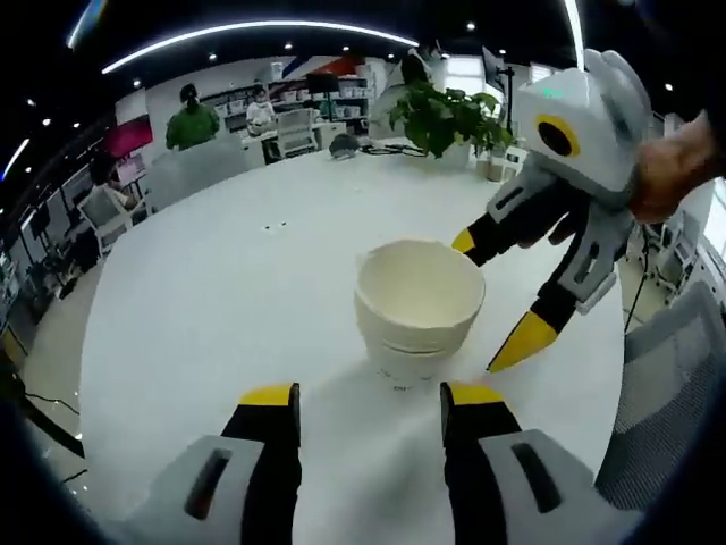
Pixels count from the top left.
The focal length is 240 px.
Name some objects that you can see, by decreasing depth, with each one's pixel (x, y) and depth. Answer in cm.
black monitor: [326, 82]; 285.7 cm
white office chair: [295, 127]; 237.9 cm
green potted plant: [446, 125]; 57.1 cm
white paper cup: [421, 278]; 15.6 cm

